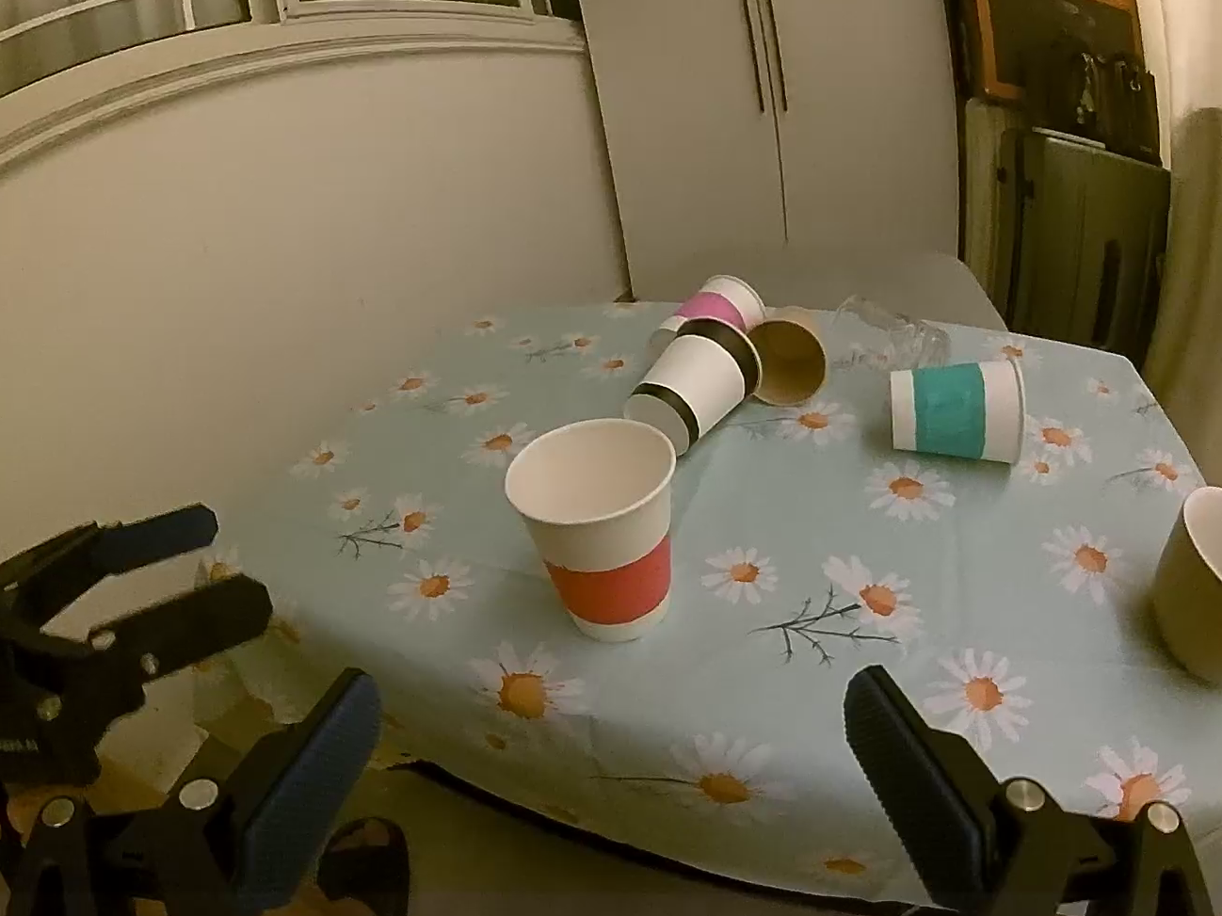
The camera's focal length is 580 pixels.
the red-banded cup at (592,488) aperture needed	0.060 meters.
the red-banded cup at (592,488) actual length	0.102 meters.
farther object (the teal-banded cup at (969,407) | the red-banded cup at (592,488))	The teal-banded cup.
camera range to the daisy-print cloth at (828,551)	0.304 meters.
